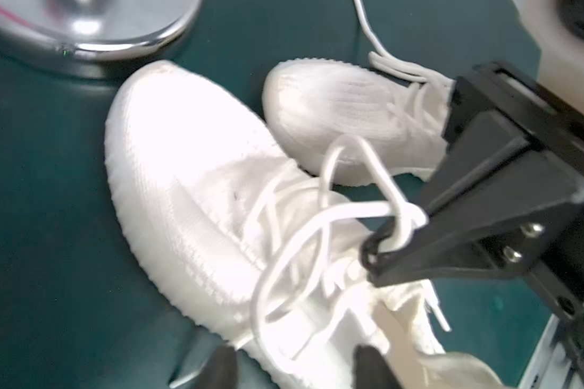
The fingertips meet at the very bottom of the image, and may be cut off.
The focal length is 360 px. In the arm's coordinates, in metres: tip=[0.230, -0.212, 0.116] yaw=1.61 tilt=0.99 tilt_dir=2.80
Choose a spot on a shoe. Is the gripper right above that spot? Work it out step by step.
Shoe: at (243, 235)
Where the gripper would land: (191, 352)
Gap right in the image ~ 0.010 m
Gap up in the image ~ 0.050 m
Image right, in the arm's axes = (cos(yaw), sin(yaw)) = (cos(1.61), sin(1.61)) = (-0.039, 0.999)
Image up, in the arm's axes = (-sin(yaw), cos(yaw)) = (-0.999, -0.039)
Move = gap right * image right + gap up * image up = 0.010 * (-0.039, 0.999) + 0.050 * (-0.999, -0.039) = (-0.050, 0.008) m
Target = tip + move = (0.230, -0.212) + (-0.050, 0.008) = (0.180, -0.204) m
Length of the move = sqrt((-0.050)**2 + 0.008**2) = 0.051 m
Lined up (within 0.02 m)? 0.051 >= 0.02, so no
